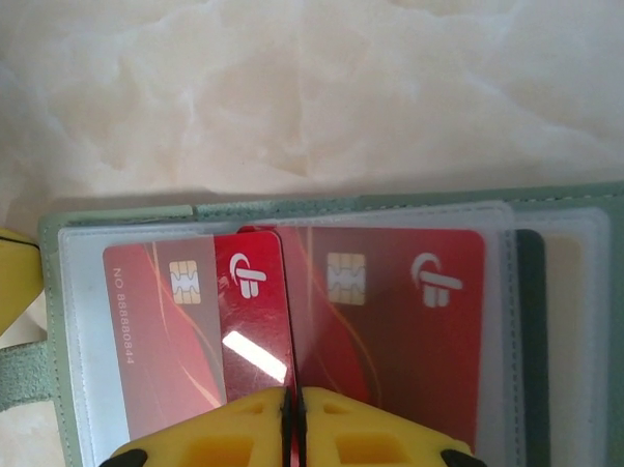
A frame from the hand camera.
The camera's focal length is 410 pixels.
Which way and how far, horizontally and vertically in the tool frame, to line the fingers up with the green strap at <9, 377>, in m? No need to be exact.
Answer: 0.10 metres left, 0.03 metres down
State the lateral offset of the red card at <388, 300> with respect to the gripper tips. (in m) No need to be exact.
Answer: 0.02 metres right
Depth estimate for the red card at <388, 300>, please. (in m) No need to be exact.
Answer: 0.09 metres
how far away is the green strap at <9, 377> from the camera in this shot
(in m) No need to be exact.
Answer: 0.14 metres
